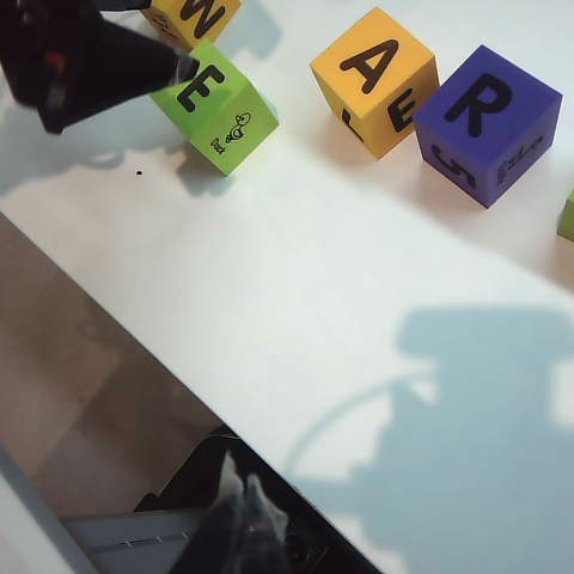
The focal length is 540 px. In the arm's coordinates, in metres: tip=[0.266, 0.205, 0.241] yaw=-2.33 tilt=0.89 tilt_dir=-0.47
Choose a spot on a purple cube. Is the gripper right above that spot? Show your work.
Purple cube: pixel (487, 124)
Where the gripper would land: (411, 467)
Error right in the image ≈ 0.050 m
Error up in the image ≈ 0.163 m
Image right, in the arm's axes = (cos(yaw), sin(yaw)) = (cos(-2.33), sin(-2.33)) = (-0.688, -0.725)
Image up, in the arm's axes = (-sin(yaw), cos(yaw)) = (0.725, -0.688)
Move = error right × image right + error up × image up = 0.050 × (-0.688, -0.725) + 0.163 × (0.725, -0.688) = (0.084, -0.148) m
Target = tip + move = (0.266, 0.205) + (0.084, -0.148) = (0.350, 0.057) m
Length of the move = √(0.084² + (-0.148)²) = 0.170 m
Lined up (within 0.02 m)? 0.170 ≥ 0.02, so no
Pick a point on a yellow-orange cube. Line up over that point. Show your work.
Yellow-orange cube: pixel (376, 74)
Where the gripper would land: (411, 467)
Error right in the image ≈ -0.003 m
Error up in the image ≈ 0.204 m
Image right, in the arm's axes = (cos(yaw), sin(yaw)) = (cos(-2.33), sin(-2.33)) = (-0.688, -0.725)
Image up, in the arm's axes = (-sin(yaw), cos(yaw)) = (0.725, -0.688)
Move = error right × image right + error up × image up = -0.003 × (-0.688, -0.725) + 0.204 × (0.725, -0.688) = (0.150, -0.138) m
Target = tip + move = (0.266, 0.205) + (0.150, -0.138) = (0.416, 0.067) m
Length of the move = √(0.150² + (-0.138)²) = 0.204 m
Lined up already (within 0.02 m)? 0.204 ≥ 0.02, so no
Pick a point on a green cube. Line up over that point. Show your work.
Green cube: pixel (219, 110)
Where the gripper would land: (411, 467)
Error right in the image ≈ -0.098 m
Error up in the image ≈ 0.201 m
Image right, in the arm's axes = (cos(yaw), sin(yaw)) = (cos(-2.33), sin(-2.33)) = (-0.688, -0.725)
Image up, in the arm's axes = (-sin(yaw), cos(yaw)) = (0.725, -0.688)
Move = error right × image right + error up × image up = -0.098 × (-0.688, -0.725) + 0.201 × (0.725, -0.688) = (0.213, -0.067) m
Target = tip + move = (0.266, 0.205) + (0.213, -0.067) = (0.479, 0.138) m
Length of the move = √(0.213² + (-0.067)²) = 0.223 m
Lined up already (within 0.02 m)? 0.223 ≥ 0.02, so no
